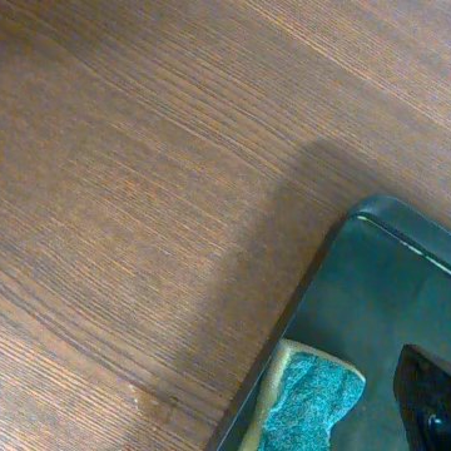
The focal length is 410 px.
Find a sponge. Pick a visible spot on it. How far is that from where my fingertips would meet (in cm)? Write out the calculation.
Where the fingertips would meet: pixel (194, 370), depth ≈ 9.5 cm
Sponge: pixel (310, 401), depth ≈ 23.0 cm
Ahead = object depth − fingertip depth = 23.0 − 9.5 = 13.5 cm
Right of the fingertips ≈ 6.4 cm
Down from the fingertips ≈ 6.6 cm
Straight-line distance = √(ahead² + right² + down²) = √(13.5² + 6.4² + 6.6²) = 16.3 cm
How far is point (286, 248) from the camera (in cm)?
27.4
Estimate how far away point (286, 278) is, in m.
0.271
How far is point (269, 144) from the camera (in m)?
0.284
